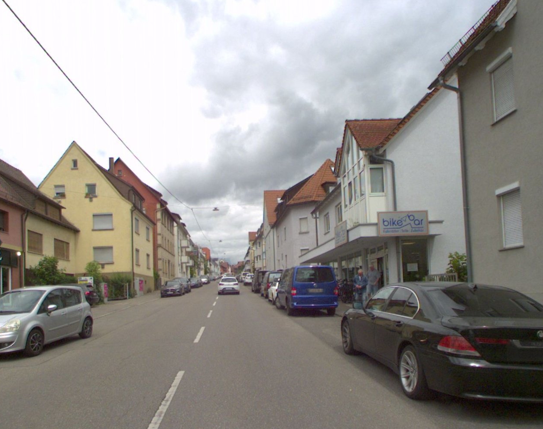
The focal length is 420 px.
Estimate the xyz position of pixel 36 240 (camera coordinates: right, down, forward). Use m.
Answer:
(-16.58, 1.74, 27.85)

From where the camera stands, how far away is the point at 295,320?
1405 centimetres

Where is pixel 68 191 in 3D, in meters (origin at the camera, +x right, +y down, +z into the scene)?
(-18.01, -2.02, 35.79)

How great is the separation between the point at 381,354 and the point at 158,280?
43.3 metres

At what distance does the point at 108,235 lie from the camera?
35.4 meters

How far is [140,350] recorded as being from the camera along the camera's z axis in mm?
8420

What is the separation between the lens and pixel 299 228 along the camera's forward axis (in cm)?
4129

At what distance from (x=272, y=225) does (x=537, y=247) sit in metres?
51.3

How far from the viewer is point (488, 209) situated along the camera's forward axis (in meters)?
11.1

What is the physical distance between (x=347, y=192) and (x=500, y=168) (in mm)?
10249

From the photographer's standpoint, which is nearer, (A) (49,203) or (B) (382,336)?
(B) (382,336)

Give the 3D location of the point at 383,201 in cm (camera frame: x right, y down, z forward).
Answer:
(450, -43, 1831)

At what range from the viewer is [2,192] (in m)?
25.9

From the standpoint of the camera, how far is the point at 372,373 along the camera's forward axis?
20.7ft

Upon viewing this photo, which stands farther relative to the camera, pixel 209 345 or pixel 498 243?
pixel 498 243

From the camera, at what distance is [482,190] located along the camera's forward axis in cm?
1129

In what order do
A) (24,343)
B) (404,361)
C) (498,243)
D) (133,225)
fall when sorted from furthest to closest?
(133,225) → (498,243) → (24,343) → (404,361)

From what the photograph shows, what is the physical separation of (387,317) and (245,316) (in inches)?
392

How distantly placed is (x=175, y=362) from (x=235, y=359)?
3.43ft

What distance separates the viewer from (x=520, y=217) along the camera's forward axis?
1005 centimetres

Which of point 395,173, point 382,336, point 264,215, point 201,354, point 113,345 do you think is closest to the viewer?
point 382,336

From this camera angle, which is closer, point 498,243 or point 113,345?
point 113,345

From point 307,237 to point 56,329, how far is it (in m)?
32.3
